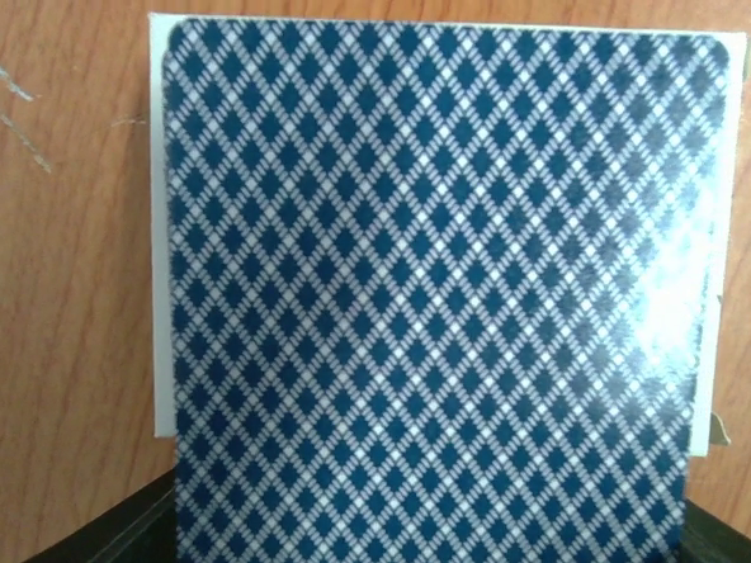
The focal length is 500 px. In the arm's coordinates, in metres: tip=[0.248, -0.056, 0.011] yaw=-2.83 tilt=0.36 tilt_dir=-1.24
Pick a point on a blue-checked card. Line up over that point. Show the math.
Blue-checked card: pixel (438, 317)
Where the gripper would land: (404, 485)
Error right in the image ≈ 0.005 m
Error up in the image ≈ 0.035 m
Image right, in the arm's axes = (cos(yaw), sin(yaw)) = (cos(-2.83), sin(-2.83)) = (-0.952, -0.307)
Image up, in the arm's axes = (-sin(yaw), cos(yaw)) = (0.307, -0.952)
Move = error right · image right + error up · image up = 0.005 · (-0.952, -0.307) + 0.035 · (0.307, -0.952) = (0.006, -0.035) m
Target = tip + move = (0.248, -0.056) + (0.006, -0.035) = (0.254, -0.091) m
Distance to move = √(0.006² + (-0.035)²) = 0.036 m
Already lined up (within 0.02 m)? 0.036 ≥ 0.02, so no
